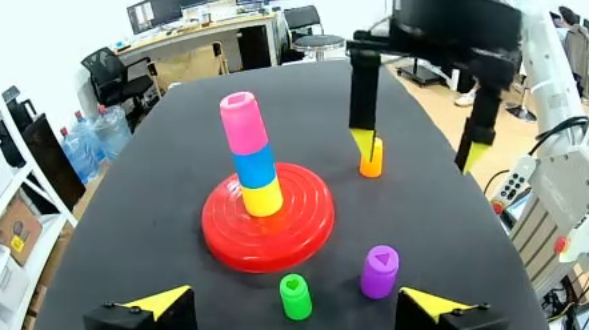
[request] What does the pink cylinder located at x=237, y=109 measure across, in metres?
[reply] About 0.038 metres.
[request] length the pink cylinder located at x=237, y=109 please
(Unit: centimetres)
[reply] Around 6.4 centimetres, longest side.
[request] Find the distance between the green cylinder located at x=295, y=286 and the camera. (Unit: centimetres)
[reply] I'd say 24.4 centimetres.
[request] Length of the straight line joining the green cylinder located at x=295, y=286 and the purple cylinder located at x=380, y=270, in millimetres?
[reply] About 78 millimetres apart.
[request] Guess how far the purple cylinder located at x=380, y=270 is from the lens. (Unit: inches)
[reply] Looks like 9.3 inches.
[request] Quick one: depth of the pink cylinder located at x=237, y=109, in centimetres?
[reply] 25.1 centimetres.
